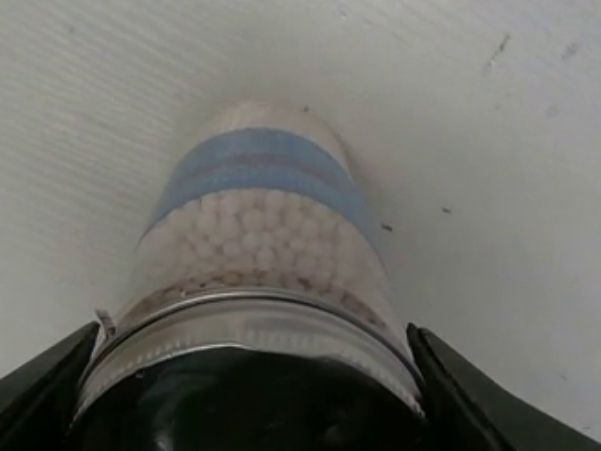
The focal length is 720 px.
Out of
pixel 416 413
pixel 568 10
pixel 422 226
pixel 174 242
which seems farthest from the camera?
pixel 422 226

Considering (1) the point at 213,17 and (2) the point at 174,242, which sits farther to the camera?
(1) the point at 213,17

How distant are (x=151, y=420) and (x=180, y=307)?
0.019 metres

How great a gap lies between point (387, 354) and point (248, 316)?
2.3 cm

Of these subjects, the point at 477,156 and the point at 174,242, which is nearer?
the point at 174,242

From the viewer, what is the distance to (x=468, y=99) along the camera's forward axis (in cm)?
24.7

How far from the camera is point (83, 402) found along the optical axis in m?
0.103

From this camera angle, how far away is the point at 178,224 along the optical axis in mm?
150

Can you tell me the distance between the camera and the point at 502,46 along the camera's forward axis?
0.242m

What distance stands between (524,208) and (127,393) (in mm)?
193

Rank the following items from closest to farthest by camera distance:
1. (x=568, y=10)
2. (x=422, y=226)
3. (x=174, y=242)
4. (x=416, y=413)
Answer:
1. (x=416, y=413)
2. (x=174, y=242)
3. (x=568, y=10)
4. (x=422, y=226)

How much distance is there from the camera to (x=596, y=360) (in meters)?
0.279

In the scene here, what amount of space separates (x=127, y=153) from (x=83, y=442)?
0.164m

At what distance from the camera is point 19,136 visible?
0.250m

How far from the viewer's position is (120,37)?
0.240 metres

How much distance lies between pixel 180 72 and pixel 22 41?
53mm

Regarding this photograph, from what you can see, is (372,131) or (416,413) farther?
(372,131)

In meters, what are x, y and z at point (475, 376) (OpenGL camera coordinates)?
(0.027, -0.024, -0.111)

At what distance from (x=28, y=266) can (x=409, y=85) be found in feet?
0.502

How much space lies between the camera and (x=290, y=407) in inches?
3.95

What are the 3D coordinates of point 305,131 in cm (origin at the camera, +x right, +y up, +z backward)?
(0.1, 3.0, -22.9)

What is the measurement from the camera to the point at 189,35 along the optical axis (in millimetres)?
240

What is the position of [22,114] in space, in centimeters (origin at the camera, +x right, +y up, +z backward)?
(-9.6, 3.8, -24.8)
